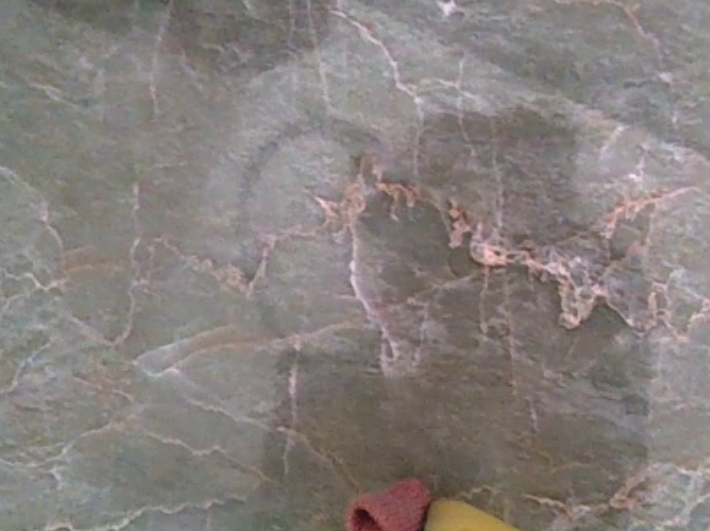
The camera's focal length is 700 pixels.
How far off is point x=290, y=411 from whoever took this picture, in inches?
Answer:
3.8
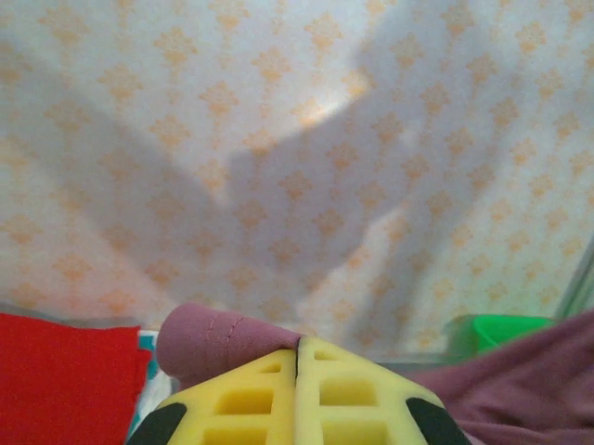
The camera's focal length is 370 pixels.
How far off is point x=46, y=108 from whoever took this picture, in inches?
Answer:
20.5
